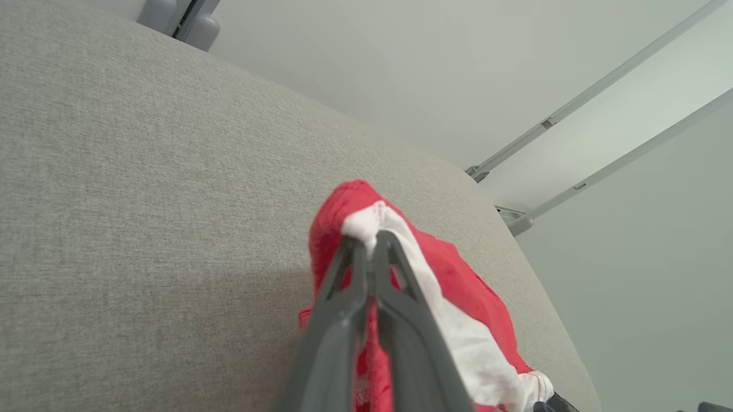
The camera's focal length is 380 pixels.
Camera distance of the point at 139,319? ~17.3 centimeters
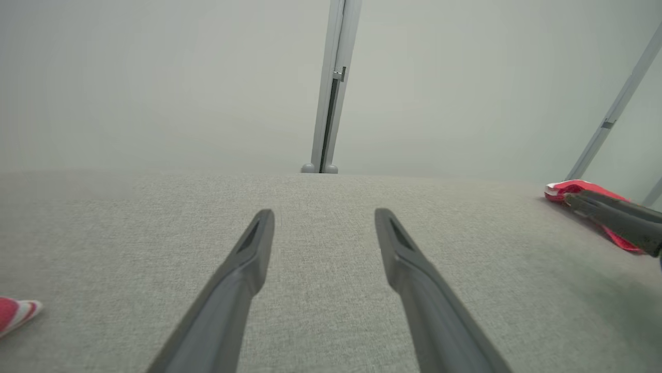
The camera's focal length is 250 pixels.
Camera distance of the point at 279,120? ~66.8 centimeters
